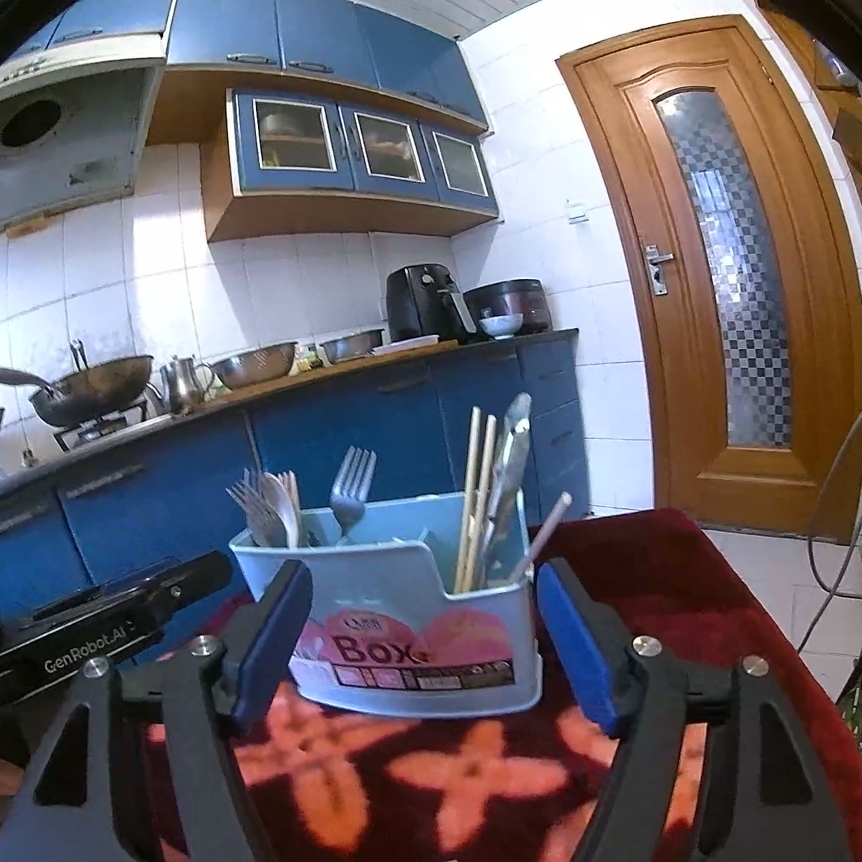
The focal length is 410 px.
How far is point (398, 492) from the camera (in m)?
0.942
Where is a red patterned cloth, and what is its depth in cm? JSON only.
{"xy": [339, 785], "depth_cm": 18.8}
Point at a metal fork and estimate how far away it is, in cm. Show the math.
Location: (349, 492)
Opposite edges: (340, 528), (361, 449)
Size in the image = sqrt((361 - 340)^2 + (528 - 449)^2) = 82 px
Real size: about 5.8 cm
Distance from the camera = focal length * real size / size in the image = 410 * 5.8 / 82 = 29.0 cm
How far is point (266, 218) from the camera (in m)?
1.009
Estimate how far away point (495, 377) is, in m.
1.161
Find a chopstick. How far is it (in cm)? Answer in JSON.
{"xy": [460, 567], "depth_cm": 25.6}
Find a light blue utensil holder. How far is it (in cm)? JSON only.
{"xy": [386, 642], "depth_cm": 23.0}
